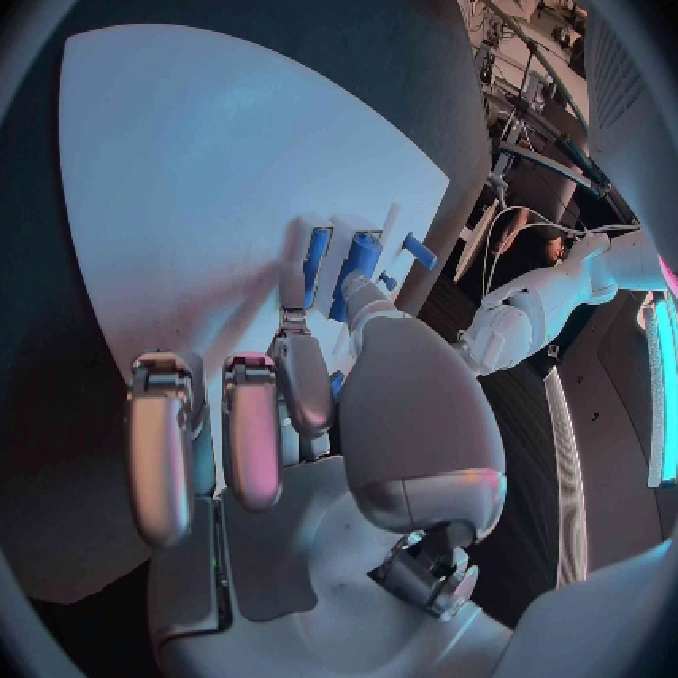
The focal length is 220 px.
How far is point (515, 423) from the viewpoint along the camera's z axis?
1429 mm

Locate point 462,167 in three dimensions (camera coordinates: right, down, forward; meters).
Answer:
(0.221, -0.240, 0.294)

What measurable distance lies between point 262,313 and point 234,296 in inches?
1.14

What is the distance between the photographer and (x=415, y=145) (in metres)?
0.161

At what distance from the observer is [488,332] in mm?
304

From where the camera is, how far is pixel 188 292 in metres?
0.090

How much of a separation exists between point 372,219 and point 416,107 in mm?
93

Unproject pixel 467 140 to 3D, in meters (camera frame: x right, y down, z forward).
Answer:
(0.206, -0.248, 0.246)

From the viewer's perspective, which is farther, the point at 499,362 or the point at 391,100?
the point at 499,362

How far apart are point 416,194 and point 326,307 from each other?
15.7cm

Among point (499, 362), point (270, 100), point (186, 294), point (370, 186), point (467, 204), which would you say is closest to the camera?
point (270, 100)

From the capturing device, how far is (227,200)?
0.081 meters

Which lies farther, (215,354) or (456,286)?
(456,286)

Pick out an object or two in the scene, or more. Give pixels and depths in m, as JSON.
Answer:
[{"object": "cylinder", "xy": [321, 254], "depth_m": 0.133}]

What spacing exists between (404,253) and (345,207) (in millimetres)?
154

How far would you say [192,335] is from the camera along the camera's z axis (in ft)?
0.343

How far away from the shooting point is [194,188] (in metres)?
0.067

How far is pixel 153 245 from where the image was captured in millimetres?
64
